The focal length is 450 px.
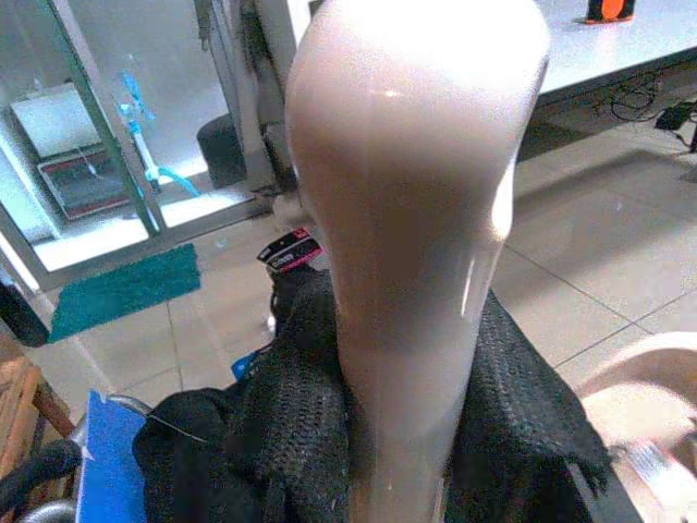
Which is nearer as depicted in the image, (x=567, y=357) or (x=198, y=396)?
(x=198, y=396)

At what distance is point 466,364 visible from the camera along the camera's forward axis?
61 mm

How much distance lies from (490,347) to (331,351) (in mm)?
23

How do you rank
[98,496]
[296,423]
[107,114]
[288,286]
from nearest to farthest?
[296,423] < [98,496] < [288,286] < [107,114]

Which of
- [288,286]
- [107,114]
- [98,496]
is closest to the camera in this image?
[98,496]

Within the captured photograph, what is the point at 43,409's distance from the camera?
0.772 m

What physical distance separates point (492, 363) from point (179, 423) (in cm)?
64.1

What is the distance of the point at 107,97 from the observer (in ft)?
4.675

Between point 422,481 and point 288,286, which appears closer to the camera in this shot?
point 422,481

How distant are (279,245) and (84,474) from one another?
509 millimetres

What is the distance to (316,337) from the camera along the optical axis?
6.7 cm

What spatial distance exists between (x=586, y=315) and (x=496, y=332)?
3.716ft

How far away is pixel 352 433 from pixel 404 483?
13 mm

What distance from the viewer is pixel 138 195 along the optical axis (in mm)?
1598

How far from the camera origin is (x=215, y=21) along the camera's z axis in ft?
4.605

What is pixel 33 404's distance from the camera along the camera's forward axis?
0.724 metres

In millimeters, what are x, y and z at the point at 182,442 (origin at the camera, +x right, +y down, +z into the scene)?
(-226, 240, 591)

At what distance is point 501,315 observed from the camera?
0.071 meters

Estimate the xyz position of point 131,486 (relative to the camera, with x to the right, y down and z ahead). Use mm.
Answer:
(-296, 300, 595)

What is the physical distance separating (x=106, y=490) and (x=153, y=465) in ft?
0.189

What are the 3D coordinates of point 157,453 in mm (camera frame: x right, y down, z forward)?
(-264, 259, 603)

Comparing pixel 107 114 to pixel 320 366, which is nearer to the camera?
pixel 320 366

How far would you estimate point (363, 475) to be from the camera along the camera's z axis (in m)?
0.073
